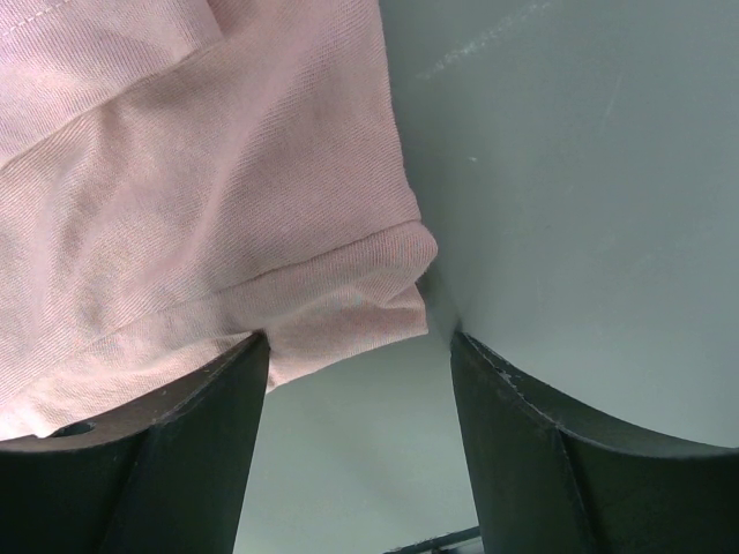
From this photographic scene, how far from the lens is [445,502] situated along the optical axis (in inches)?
7.74

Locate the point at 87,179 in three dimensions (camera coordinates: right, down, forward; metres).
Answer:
(-0.068, -0.025, 0.108)

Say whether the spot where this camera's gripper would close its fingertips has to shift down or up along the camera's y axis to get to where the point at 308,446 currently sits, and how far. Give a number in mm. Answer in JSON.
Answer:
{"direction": "down", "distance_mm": 45}

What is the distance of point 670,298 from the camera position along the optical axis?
0.464 feet

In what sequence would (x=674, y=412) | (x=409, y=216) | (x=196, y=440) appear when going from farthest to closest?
(x=674, y=412), (x=409, y=216), (x=196, y=440)

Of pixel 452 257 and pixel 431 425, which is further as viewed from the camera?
pixel 431 425

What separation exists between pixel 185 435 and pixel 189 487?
0.035 ft

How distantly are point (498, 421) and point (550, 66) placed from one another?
0.085 m

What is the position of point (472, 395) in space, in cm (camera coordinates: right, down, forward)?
(2.7, 3.0, 12.0)

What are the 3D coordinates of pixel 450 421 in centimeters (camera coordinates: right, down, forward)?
(3.1, 5.3, 17.1)

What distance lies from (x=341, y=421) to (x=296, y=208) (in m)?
0.099

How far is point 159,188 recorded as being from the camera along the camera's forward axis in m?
0.109

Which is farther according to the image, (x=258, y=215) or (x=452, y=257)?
(x=452, y=257)

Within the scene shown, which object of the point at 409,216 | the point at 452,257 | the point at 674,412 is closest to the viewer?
the point at 409,216

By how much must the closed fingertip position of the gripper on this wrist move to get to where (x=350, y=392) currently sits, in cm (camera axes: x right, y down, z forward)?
(-0.3, 2.0, 1.5)

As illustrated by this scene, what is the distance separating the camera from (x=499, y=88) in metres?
0.111

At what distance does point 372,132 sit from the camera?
105mm

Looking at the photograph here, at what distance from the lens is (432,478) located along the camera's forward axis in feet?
0.616

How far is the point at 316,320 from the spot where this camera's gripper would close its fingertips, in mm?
21

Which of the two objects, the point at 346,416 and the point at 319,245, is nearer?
the point at 319,245

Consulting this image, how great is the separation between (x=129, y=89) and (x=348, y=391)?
114 millimetres

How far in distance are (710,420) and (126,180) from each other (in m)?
0.212

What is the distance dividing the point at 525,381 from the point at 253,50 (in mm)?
97

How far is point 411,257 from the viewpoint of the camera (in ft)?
0.358

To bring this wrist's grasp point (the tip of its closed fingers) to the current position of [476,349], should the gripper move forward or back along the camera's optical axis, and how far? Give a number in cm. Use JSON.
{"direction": "back", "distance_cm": 2.3}

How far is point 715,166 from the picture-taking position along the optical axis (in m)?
0.120

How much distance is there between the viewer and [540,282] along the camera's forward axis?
0.139 m
